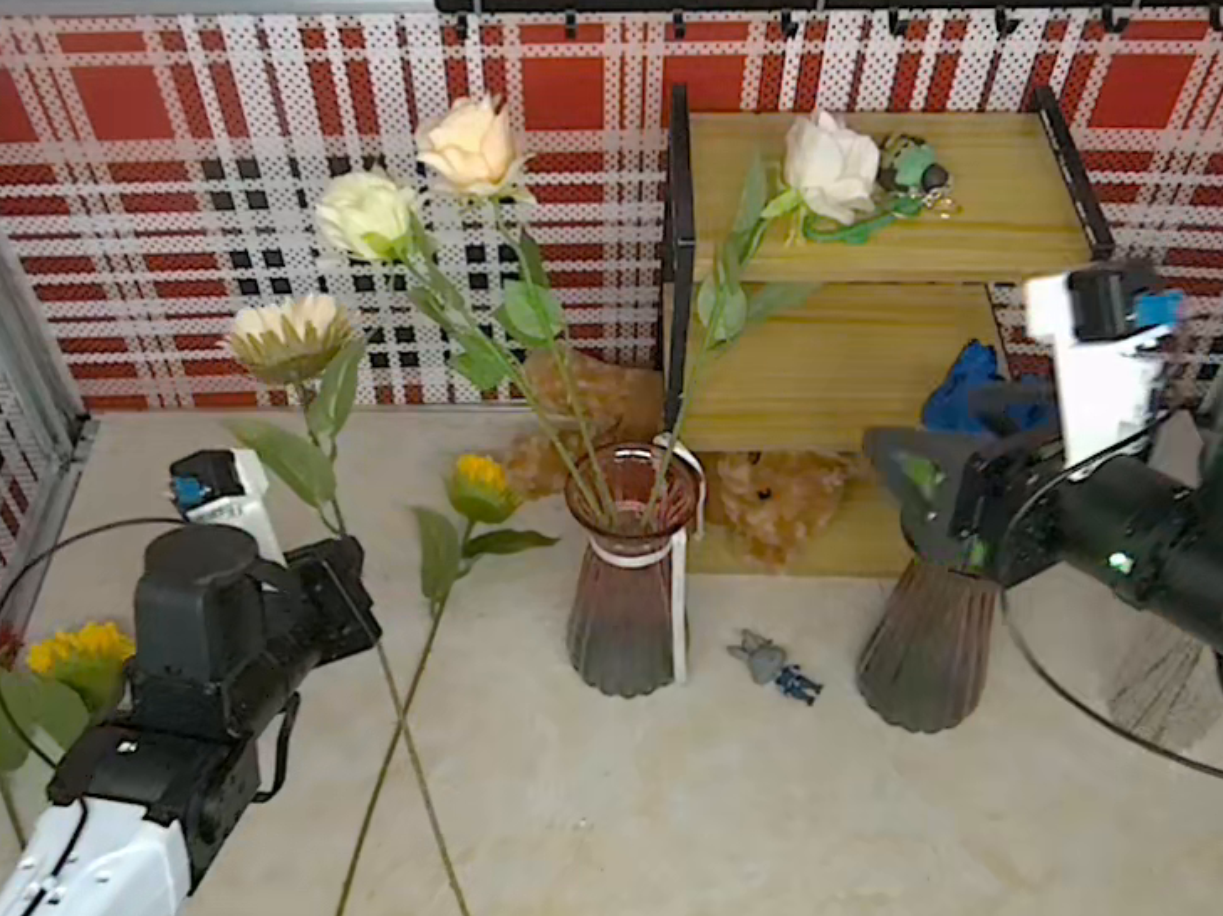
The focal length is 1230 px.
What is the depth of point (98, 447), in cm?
122.8
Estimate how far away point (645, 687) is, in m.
1.024
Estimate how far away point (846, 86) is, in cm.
101.8
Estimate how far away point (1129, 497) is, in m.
0.560
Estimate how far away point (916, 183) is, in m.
0.901
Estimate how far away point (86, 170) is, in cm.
106.6
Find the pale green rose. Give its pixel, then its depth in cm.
(366, 213), 80.0 cm
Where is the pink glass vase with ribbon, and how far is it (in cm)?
(634, 504), 93.9 cm
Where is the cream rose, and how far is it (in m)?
(475, 143), 0.783 m
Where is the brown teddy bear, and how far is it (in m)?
(759, 499), 1.062 m
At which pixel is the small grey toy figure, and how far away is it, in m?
(765, 655), 1.028 m
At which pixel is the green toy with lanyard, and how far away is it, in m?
(911, 176), 0.902 m
